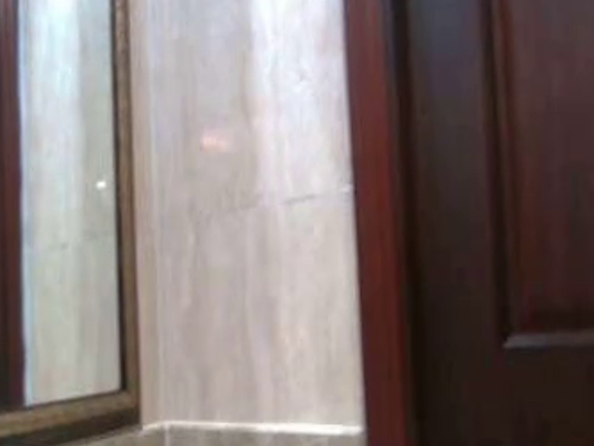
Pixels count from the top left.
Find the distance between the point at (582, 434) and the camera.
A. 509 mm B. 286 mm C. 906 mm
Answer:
C
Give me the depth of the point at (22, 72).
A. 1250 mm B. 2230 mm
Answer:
A
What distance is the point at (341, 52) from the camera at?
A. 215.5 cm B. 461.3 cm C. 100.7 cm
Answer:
C
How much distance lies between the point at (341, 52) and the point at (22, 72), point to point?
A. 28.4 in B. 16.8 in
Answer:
A
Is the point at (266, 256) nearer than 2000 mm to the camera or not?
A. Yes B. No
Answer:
A
